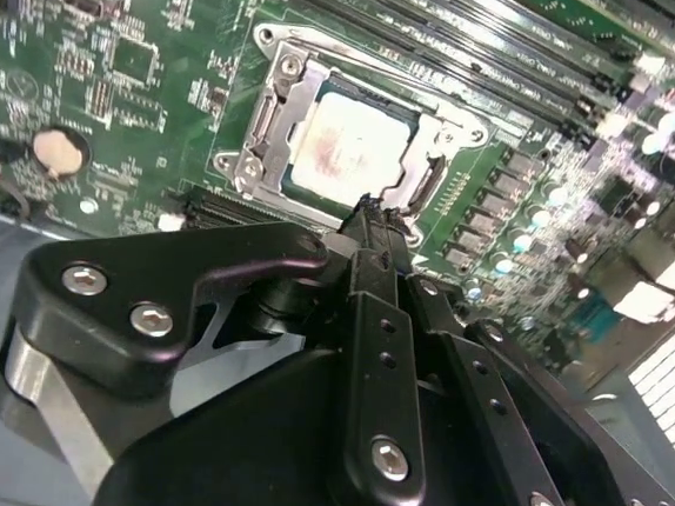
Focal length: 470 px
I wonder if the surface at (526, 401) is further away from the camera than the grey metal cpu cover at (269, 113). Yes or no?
No.
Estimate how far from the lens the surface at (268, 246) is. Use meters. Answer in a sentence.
The surface at (268, 246) has a depth from the camera of 0.10 m.
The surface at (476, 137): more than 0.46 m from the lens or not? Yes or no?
No.
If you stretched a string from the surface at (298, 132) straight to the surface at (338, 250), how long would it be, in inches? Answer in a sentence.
Measured in 3D, the distance from the surface at (298, 132) to the surface at (338, 250) is 3 in.
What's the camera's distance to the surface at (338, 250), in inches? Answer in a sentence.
Seen from the camera, the surface at (338, 250) lies at a depth of 5 in.
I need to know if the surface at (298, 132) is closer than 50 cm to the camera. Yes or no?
Yes.
